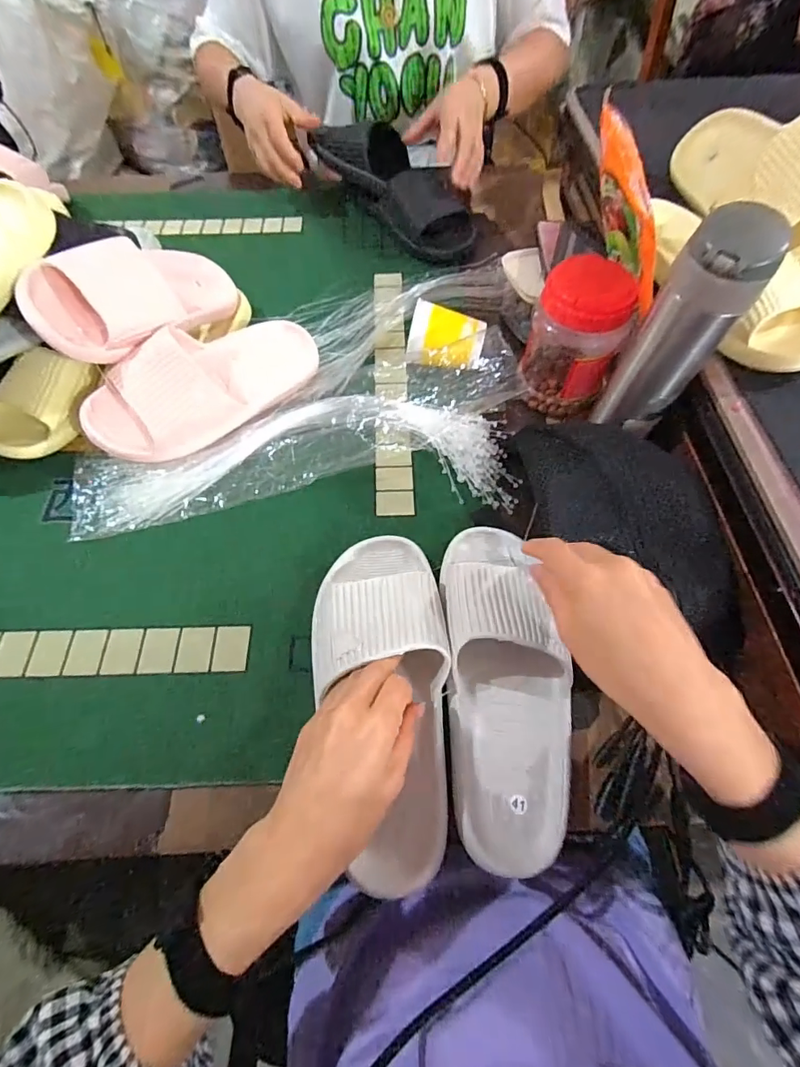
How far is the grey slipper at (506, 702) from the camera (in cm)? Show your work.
Edges: (499, 530), (522, 878)
Real size parallel to the image plane ≈ 27.2 cm
Apparent size = √((522 − 499)² + (878 − 530)²) = 349 px
Focal length ≈ 470 px
Distance from the camera = focal length × real size ÷ apparent size = 470 × 27.2 ÷ 349 = 36.6 cm
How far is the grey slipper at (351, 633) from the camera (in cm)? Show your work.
Edges: (383, 537), (383, 900)
Real size parallel to the image plane ≈ 28.0 cm
Apparent size = 900 − 537 = 363 px
Distance from the camera = focal length × real size ÷ apparent size = 470 × 28.0 ÷ 363 = 36.3 cm
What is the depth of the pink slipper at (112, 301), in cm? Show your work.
Edges: (33, 331), (211, 260)
Real size parallel to the image plane ≈ 20.5 cm
Apparent size = √((211 − 33)² + (331 − 260)²) = 192 px
Distance from the camera = focal length × real size ÷ apparent size = 470 × 20.5 ÷ 192 = 50.2 cm
